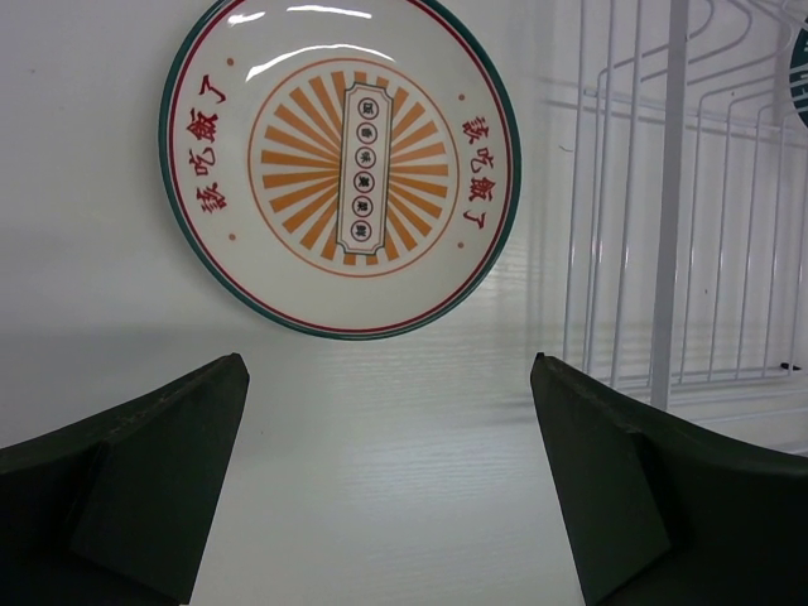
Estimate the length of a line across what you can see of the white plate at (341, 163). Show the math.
Actual span ≈ 19.7 cm
Opposite edges: (163, 169), (518, 169)
Apparent span = 518 - 163 = 355 px
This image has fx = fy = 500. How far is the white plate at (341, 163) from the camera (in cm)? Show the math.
Distance from the camera = focal length × actual span / apparent span = 500 × 19.7 / 355 = 27.7 cm
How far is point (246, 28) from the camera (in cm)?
25.1
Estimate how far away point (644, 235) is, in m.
0.37
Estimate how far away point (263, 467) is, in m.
0.28
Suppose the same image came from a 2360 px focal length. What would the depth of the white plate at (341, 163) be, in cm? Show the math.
Distance from the camera = focal length × actual span / apparent span = 2360 × 19.7 / 355 = 131.0 cm
